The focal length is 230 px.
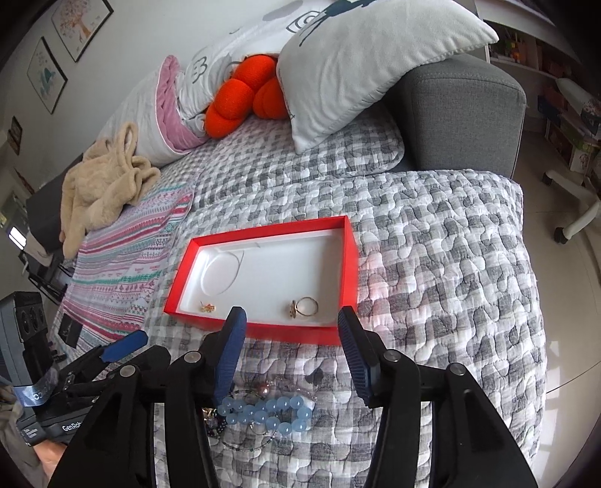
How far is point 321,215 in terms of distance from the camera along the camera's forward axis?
0.895 feet

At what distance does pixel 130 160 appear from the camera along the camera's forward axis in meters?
0.665

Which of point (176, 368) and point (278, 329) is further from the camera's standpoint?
point (278, 329)

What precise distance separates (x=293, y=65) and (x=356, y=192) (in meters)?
0.265

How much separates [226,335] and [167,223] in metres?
0.480

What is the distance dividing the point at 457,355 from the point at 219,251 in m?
0.253

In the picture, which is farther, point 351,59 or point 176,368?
point 351,59

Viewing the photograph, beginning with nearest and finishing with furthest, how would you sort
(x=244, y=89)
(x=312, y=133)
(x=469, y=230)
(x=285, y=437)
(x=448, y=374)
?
(x=448, y=374) < (x=285, y=437) < (x=469, y=230) < (x=312, y=133) < (x=244, y=89)

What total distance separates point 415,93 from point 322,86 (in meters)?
0.142

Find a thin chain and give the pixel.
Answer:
(229, 262)

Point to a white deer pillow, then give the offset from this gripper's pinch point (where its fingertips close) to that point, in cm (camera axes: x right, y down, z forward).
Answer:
(360,64), offset (8.9, -29.4, 9.5)

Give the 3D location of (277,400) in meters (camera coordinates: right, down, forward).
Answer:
(-0.014, 0.124, 0.166)

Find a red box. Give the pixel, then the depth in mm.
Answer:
(349, 259), 170 mm

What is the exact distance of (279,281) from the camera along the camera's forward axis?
198mm

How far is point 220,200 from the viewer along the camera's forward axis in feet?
1.411

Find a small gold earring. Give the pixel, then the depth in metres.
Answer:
(207, 308), 0.213 metres

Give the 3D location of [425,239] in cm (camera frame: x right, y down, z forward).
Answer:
(13.0, -1.4, 20.1)

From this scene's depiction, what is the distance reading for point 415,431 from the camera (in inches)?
1.55

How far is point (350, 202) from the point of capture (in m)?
0.264

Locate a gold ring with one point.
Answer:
(304, 307)

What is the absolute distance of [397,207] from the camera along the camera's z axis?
23.5cm

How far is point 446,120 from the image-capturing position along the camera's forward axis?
0.688 feet
